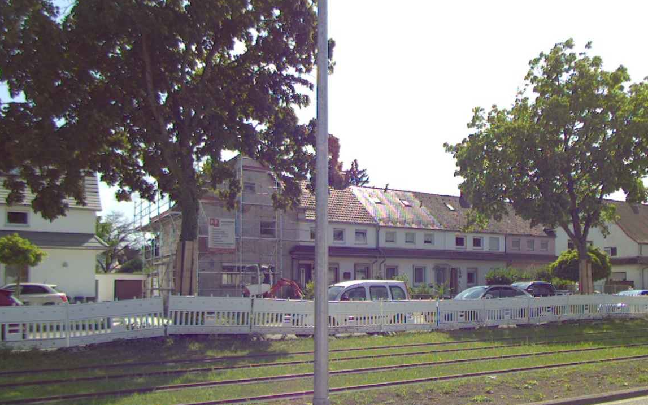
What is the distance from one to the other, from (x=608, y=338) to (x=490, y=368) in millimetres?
7048

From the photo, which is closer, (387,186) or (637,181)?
(637,181)

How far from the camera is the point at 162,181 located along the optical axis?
54.2 ft

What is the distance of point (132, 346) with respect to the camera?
12509mm

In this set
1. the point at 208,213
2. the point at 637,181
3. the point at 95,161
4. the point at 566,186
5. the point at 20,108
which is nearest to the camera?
the point at 20,108

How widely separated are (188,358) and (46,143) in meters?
5.98

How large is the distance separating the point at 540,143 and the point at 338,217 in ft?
59.7

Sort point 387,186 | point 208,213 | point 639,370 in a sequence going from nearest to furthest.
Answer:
point 639,370 < point 208,213 < point 387,186

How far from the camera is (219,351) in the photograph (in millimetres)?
12477

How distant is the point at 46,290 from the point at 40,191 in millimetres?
12421

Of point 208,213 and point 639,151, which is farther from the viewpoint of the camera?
point 208,213

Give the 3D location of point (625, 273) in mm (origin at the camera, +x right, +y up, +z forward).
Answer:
(30223, -6770, 54324)

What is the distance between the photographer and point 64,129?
44.7ft

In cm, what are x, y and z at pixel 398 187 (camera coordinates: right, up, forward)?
(620, 120, 4627)

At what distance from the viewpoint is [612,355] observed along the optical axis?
11151 mm

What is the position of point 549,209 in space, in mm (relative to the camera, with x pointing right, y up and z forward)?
(9328, -278, 22678)

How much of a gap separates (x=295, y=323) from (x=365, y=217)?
2426cm

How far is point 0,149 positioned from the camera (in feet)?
45.8

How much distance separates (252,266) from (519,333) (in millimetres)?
17373

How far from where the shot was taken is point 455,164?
23.0m

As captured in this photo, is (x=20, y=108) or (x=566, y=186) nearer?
(x=20, y=108)

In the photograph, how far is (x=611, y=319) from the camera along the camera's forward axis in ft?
67.7

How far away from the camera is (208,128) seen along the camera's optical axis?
602 inches
